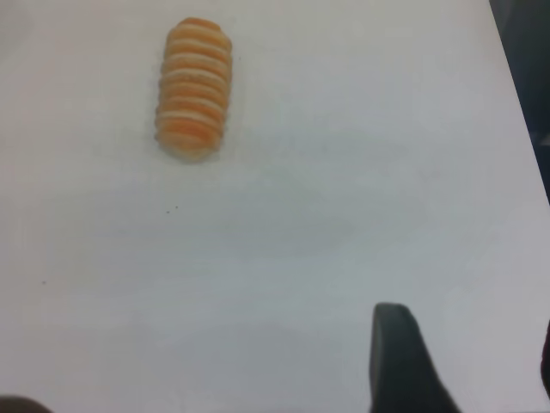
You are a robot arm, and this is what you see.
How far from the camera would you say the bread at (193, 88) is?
46 cm or so.
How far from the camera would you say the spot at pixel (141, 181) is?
47 cm or so.
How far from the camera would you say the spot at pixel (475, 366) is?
42 cm or so.
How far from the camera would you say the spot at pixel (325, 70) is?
54 cm or so.
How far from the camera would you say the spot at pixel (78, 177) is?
46 cm or so.
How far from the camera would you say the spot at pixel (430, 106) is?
53 cm or so.
